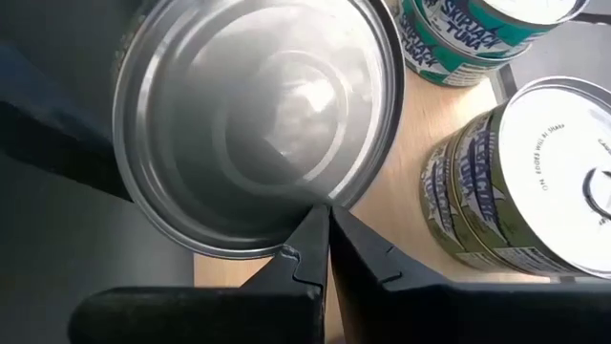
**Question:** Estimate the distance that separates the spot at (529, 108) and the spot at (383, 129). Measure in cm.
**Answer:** It comes to 7.8 centimetres.

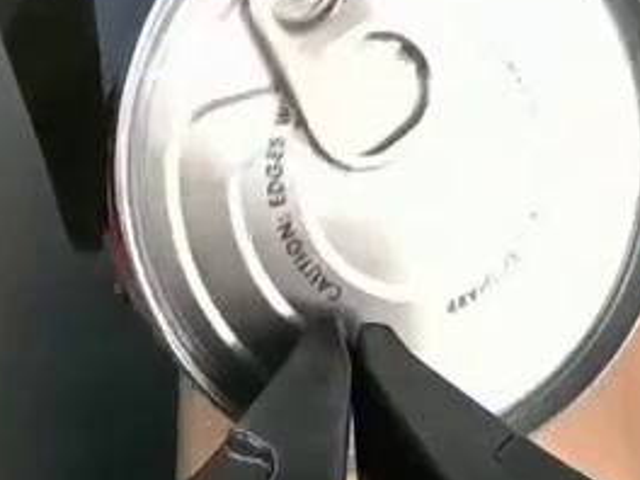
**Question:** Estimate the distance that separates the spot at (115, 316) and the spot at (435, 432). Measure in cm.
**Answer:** It comes to 13.0 centimetres.

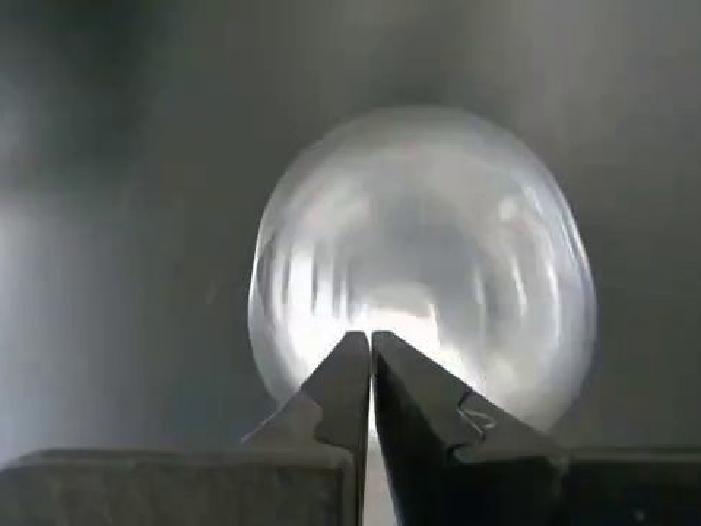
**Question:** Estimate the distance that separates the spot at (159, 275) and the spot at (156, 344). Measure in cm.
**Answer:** It comes to 2.6 centimetres.

